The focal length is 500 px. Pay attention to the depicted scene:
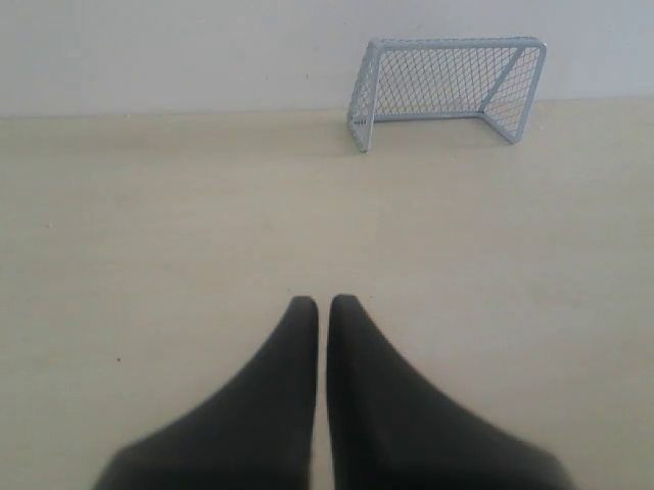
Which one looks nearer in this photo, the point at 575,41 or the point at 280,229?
the point at 280,229

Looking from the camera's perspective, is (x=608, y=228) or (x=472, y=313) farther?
(x=608, y=228)

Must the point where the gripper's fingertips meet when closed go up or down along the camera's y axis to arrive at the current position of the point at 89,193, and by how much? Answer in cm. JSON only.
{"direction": "up", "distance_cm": 6.0}

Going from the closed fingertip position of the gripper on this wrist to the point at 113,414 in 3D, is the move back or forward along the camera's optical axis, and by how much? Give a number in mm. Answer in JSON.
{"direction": "forward", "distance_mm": 175}

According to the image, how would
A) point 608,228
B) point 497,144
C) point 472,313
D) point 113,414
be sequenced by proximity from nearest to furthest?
1. point 113,414
2. point 472,313
3. point 608,228
4. point 497,144

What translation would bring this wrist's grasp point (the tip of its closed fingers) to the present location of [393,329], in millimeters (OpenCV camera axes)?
(47, 44, 237)

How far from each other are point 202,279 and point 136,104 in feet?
1.09

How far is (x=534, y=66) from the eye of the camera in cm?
57.7

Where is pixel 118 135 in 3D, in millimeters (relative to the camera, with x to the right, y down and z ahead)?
(-242, -102, 593)

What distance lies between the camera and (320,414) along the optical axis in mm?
300

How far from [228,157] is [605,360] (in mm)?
401

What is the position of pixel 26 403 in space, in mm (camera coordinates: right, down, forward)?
(-176, 107, 299)

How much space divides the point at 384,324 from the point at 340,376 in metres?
0.28

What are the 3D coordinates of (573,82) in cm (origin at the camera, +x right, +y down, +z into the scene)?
(35.0, -19.7, 71.5)

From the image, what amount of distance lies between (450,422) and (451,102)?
65.1cm

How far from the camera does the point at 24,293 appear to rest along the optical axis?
37.3 centimetres

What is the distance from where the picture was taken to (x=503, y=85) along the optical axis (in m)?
0.64

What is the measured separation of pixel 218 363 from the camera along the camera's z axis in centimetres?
32.7

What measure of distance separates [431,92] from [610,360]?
0.41 meters

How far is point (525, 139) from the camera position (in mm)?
624

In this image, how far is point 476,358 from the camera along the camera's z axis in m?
0.34

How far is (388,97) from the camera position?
0.65 meters

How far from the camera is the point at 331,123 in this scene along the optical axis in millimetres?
645

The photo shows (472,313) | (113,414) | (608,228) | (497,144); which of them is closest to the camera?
(113,414)

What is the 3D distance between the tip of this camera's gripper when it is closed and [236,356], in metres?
0.23

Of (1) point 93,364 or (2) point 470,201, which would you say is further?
(2) point 470,201

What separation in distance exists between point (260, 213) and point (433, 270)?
0.549 ft
